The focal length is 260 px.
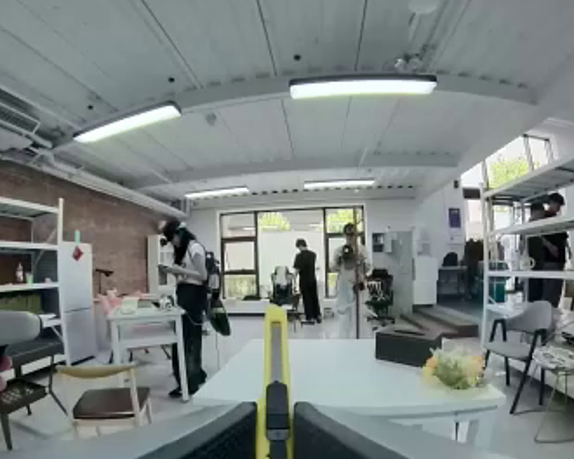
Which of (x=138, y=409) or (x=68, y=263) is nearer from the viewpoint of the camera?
(x=138, y=409)

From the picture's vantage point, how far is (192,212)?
195.17 inches

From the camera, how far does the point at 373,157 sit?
13.675ft

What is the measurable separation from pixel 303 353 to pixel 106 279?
4.283 meters

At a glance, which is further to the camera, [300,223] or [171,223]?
[300,223]

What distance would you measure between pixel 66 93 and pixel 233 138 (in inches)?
81.25

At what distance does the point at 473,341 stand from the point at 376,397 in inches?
149.02

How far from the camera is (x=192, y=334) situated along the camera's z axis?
6.729ft

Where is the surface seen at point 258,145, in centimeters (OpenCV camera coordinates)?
(-40.6, -122.3, 379.8)

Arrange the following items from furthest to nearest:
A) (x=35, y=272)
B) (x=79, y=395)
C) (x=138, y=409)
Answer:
(x=35, y=272)
(x=79, y=395)
(x=138, y=409)

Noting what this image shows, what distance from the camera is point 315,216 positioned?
4.713 metres

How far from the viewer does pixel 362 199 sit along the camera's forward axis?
4962 mm

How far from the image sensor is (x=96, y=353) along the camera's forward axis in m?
2.728

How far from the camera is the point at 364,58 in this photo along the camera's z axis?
2.168 meters

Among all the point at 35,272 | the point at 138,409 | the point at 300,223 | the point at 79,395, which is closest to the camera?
the point at 138,409

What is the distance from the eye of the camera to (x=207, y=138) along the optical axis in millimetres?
3492

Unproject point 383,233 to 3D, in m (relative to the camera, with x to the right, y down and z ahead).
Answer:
(1.836, 0.050, 4.898)

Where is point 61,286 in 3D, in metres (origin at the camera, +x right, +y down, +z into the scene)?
(-2.580, 0.540, 2.401)

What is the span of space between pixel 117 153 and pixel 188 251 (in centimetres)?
252.7

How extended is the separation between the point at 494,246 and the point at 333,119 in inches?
166.19

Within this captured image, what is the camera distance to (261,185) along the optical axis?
478.1 centimetres

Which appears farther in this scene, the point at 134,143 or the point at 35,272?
the point at 134,143

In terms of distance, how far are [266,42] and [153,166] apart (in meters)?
2.989
